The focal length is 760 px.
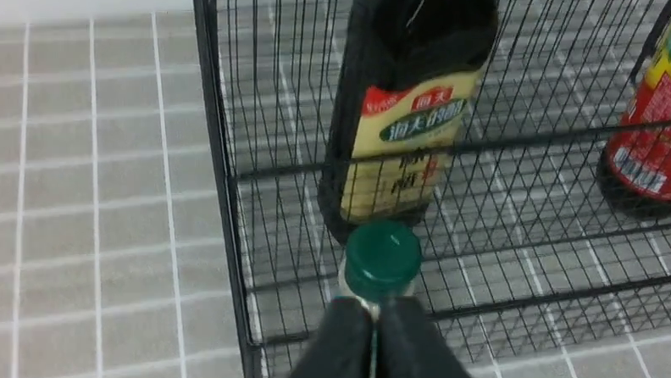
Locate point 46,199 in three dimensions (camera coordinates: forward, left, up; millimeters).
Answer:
(522, 193, -7)

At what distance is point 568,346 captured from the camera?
48.9 cm

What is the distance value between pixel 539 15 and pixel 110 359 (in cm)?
45.5

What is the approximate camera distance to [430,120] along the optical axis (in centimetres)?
39.3

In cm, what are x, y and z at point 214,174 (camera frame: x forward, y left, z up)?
(49.4, 7.8, 1.0)

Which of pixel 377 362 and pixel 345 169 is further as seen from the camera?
pixel 345 169

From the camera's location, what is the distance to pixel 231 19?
626 mm

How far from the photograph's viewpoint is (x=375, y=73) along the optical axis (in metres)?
0.363

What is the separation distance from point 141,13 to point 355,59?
31.1cm

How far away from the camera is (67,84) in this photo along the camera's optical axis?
0.576m

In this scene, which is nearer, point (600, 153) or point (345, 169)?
point (345, 169)

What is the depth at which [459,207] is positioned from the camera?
1.773ft

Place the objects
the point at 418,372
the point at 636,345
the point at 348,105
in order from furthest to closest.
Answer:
the point at 636,345 > the point at 348,105 > the point at 418,372

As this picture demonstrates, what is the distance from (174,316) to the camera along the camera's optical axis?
48.0 cm

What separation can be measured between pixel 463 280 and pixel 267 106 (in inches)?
7.78

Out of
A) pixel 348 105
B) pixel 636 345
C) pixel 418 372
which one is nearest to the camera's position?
pixel 418 372

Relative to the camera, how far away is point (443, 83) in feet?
1.217

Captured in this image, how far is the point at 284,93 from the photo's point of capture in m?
0.587

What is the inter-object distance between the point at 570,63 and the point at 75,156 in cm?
40.3

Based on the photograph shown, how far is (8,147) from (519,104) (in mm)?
383

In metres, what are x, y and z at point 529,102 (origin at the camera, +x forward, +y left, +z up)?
(0.611, -0.156, 0.070)

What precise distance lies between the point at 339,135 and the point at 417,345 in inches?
12.83

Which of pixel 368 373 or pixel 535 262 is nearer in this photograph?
pixel 368 373
